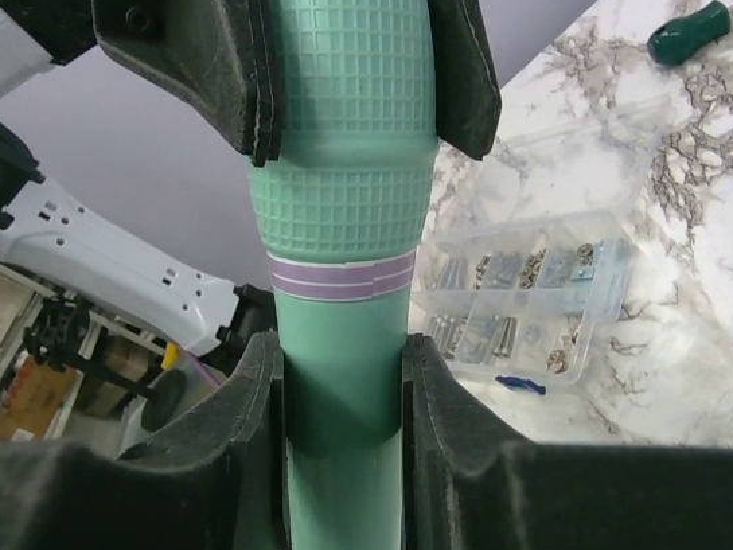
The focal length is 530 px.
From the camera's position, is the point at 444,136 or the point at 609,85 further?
the point at 609,85

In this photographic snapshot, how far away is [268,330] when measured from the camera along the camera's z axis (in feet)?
1.660

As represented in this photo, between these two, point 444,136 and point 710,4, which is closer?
point 444,136

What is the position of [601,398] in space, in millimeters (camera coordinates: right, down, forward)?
(157, 82, 346)

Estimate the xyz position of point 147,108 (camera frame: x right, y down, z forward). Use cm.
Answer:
(-27.5, -20.9, 66.4)

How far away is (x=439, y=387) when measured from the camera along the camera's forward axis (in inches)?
3.90

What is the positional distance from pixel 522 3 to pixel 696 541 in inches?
28.44

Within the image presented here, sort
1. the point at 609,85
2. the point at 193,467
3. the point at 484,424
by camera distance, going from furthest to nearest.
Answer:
the point at 609,85, the point at 484,424, the point at 193,467

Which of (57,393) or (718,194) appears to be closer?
(718,194)

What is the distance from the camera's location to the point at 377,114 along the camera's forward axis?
100 millimetres

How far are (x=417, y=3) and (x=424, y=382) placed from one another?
7.4 cm

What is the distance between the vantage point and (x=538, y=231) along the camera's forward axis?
1.532 feet

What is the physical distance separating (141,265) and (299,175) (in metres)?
0.392

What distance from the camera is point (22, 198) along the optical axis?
1.338ft

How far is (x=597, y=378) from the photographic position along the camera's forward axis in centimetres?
35.6

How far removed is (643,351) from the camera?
343 millimetres

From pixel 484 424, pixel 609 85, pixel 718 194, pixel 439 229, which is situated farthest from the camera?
pixel 439 229

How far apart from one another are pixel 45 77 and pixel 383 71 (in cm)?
67.7

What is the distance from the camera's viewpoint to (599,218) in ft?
1.391

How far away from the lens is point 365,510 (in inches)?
5.13

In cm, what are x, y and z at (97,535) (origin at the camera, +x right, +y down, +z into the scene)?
(-2.2, 2.1, 4.3)

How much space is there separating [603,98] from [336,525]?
0.502 m

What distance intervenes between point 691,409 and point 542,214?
0.740 feet
